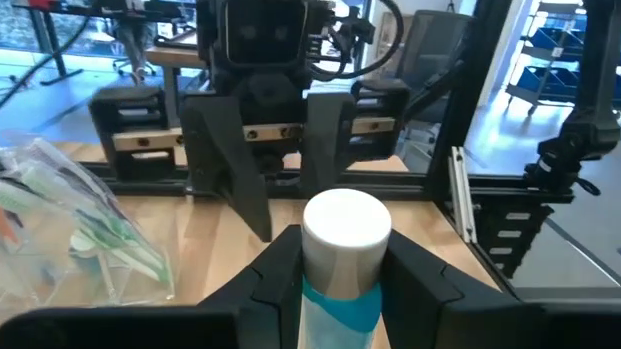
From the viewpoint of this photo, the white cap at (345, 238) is 7.7 cm away.
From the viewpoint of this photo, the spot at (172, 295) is 35.1 cm away.
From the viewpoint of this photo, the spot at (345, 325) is 8.9 cm away.
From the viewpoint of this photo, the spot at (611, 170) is 298.1 cm away.
